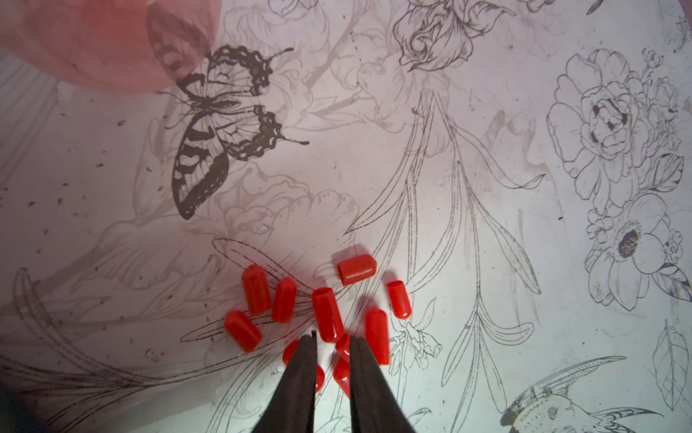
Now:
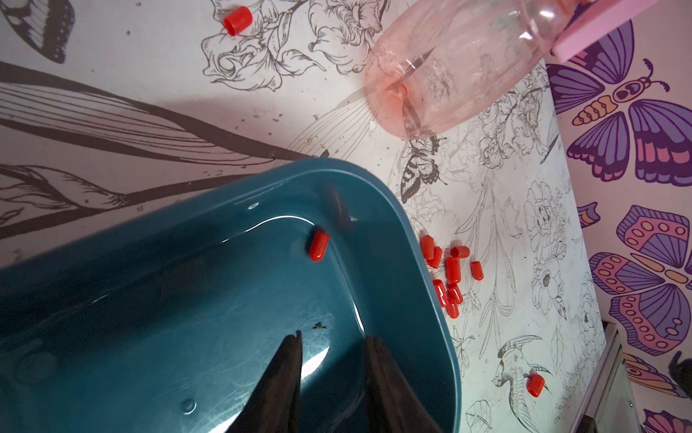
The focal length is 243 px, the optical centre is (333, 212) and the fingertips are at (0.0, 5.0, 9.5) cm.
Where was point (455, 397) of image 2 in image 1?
out of view
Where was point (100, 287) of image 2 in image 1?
out of view
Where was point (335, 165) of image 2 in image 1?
out of view
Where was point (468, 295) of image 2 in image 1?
[402, 337]
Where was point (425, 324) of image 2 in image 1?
out of view
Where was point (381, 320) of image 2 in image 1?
out of view
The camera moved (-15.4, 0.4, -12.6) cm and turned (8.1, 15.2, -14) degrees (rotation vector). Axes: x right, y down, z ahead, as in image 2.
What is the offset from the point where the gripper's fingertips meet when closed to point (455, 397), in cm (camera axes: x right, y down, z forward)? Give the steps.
In image 1: out of view, so can't triangulate
Estimated depth ≈ 12.8 cm
Right of the camera ≈ 6.4 cm
Down from the camera ≈ 9.1 cm
From the fingertips = (right, down, depth) - fingertips = (6.4, 9.1, 12.8) - (0.0, 5.0, 9.5) = (6.4, 4.1, 3.3) cm
Between the fingers? no
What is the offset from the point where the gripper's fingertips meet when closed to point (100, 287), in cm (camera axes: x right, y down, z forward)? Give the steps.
In image 1: out of view, so can't triangulate
Estimated depth ≈ 10.8 cm
Right of the camera ≈ -10.4 cm
Down from the camera ≈ 3.1 cm
From the fingertips = (right, down, depth) - fingertips = (-10.4, 3.1, 10.8) - (0.0, 5.0, 9.5) = (-10.4, -1.9, 1.3) cm
Between the fingers? no
